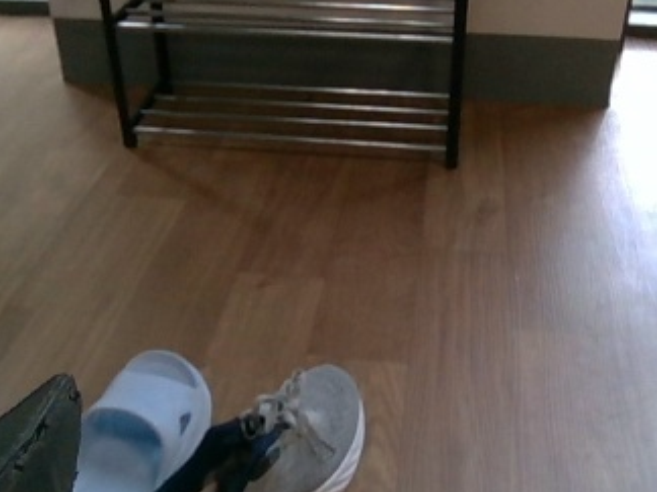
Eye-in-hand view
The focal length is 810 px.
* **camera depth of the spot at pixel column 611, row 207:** 108 centimeters.
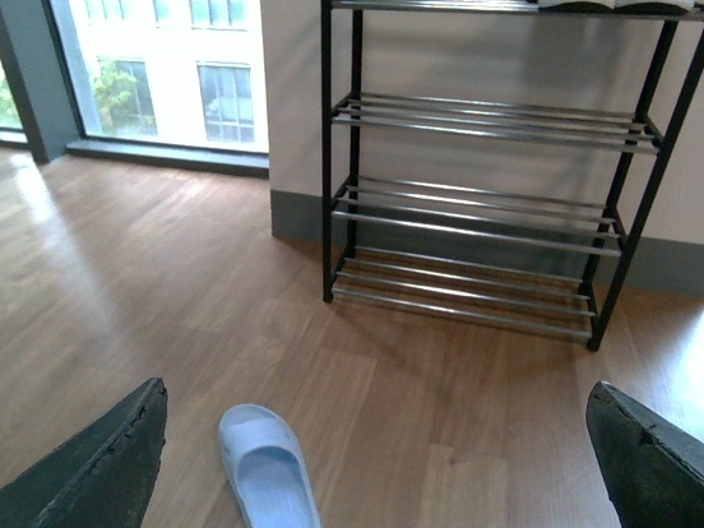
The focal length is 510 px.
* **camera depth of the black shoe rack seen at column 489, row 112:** 98 centimeters.
